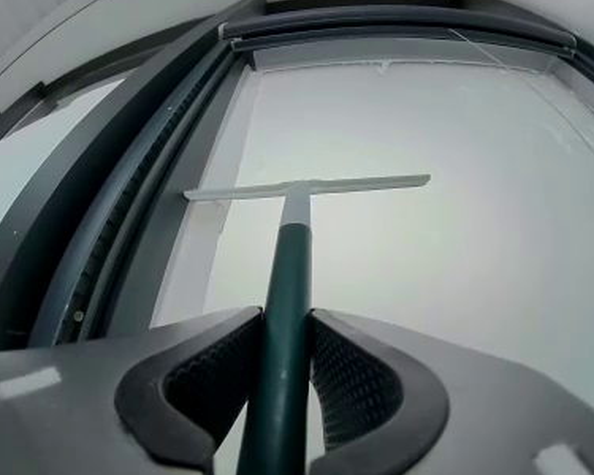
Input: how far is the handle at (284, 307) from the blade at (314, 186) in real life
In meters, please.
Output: Roughly 0.097 m in a straight line.
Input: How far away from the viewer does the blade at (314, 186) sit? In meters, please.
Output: About 0.172 m.
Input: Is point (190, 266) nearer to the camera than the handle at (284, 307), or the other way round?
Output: The handle at (284, 307) sits closer.
